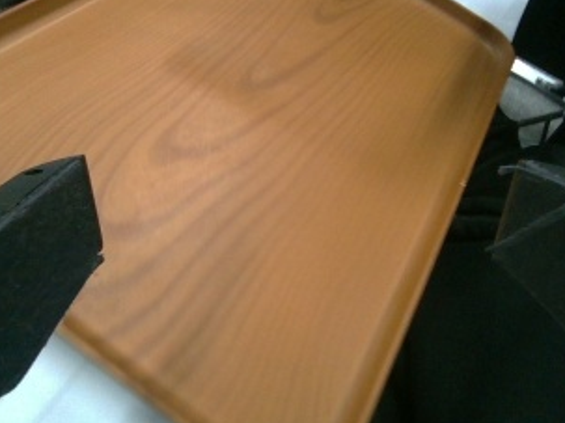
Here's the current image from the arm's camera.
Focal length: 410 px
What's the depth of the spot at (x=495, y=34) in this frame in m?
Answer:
The spot at (x=495, y=34) sits about 0.344 metres away.
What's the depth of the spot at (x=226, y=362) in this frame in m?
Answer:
The spot at (x=226, y=362) sits about 0.172 metres away.
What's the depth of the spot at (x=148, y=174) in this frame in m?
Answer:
The spot at (x=148, y=174) sits about 0.203 metres away.
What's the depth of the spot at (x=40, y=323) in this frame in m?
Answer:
The spot at (x=40, y=323) sits about 0.070 metres away.
